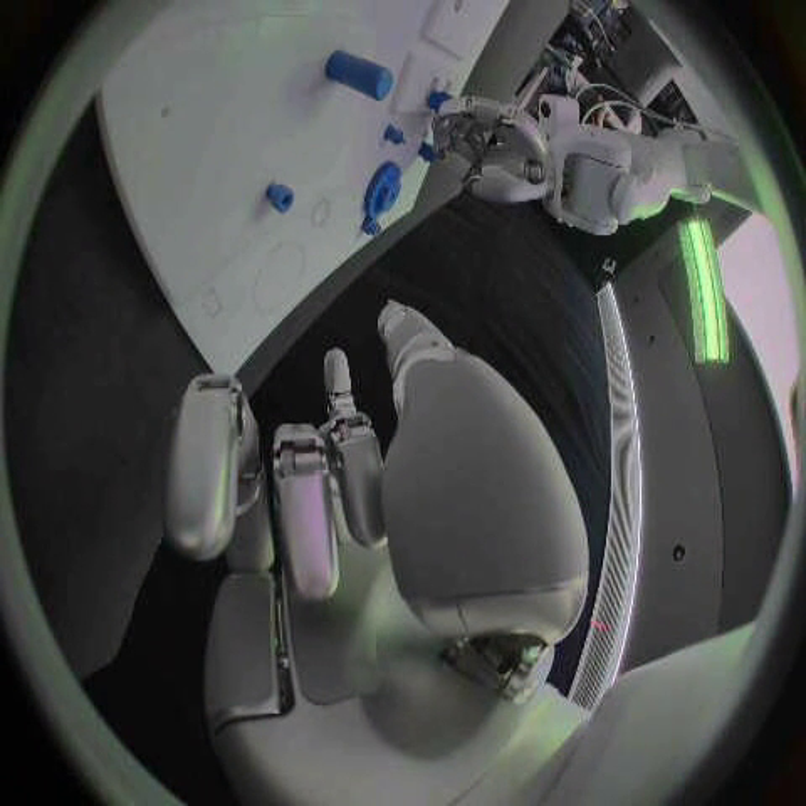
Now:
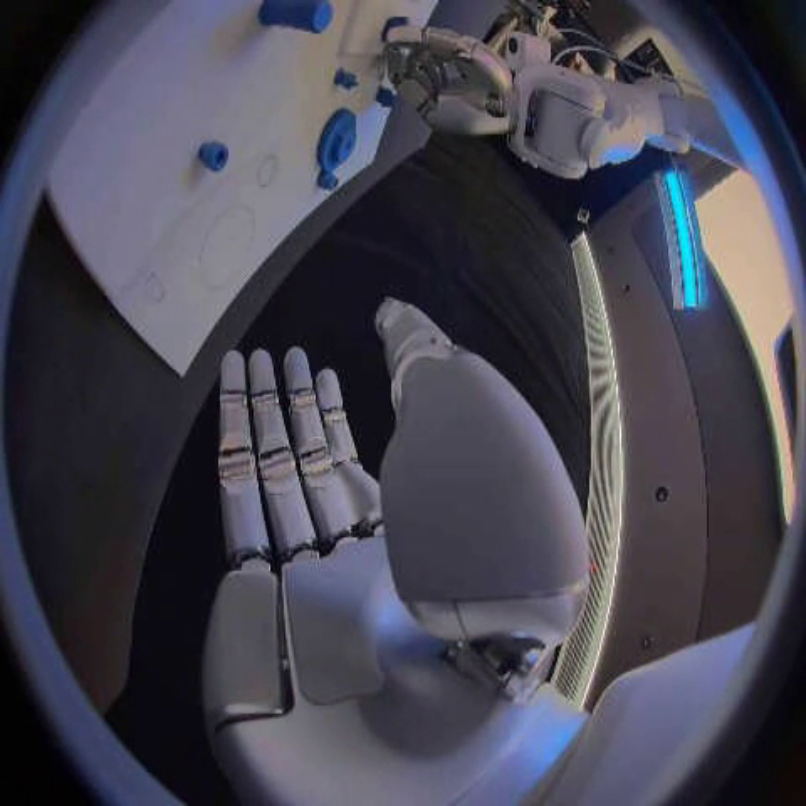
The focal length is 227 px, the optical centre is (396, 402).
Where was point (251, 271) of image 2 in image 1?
[297, 300]
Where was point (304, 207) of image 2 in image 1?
[349, 248]
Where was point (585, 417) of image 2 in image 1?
[606, 470]
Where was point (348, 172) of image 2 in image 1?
[390, 219]
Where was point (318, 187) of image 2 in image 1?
[362, 231]
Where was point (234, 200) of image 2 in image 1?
[290, 236]
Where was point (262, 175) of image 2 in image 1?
[316, 216]
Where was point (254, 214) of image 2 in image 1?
[306, 250]
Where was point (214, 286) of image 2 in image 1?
[264, 309]
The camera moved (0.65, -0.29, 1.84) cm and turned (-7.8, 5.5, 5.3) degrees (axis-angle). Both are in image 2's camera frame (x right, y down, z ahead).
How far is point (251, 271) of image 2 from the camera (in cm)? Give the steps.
Same point in image 1: (297, 300)
Lens distortion: too large to triangulate
Estimated depth ~ 19.9 cm
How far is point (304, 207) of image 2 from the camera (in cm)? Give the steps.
Same point in image 1: (349, 248)
Lens distortion: too large to triangulate
Estimated depth ~ 22.7 cm
